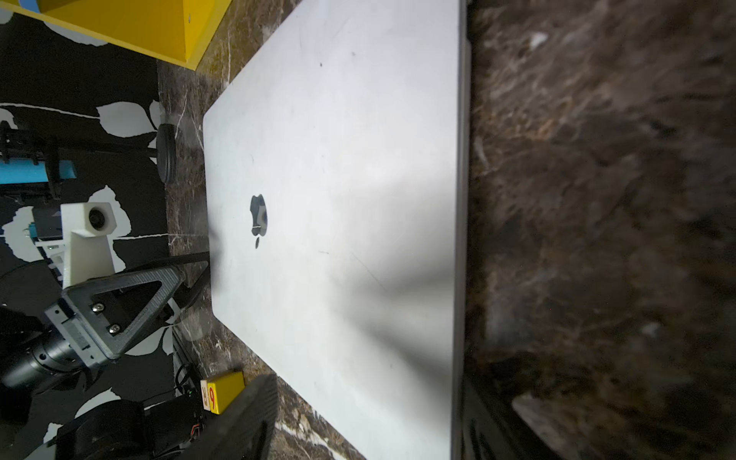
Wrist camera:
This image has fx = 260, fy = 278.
**In the actual world, the point at x=162, y=142 is how far from the point at x=303, y=293?**
Roughly 515 mm.

**Which one is less deep in the scene, the point at x=153, y=143 or the point at x=304, y=381?**
The point at x=304, y=381 sits closer.

**The point at x=132, y=229 is how far from the point at x=304, y=381?**
Best guess: 657 mm.

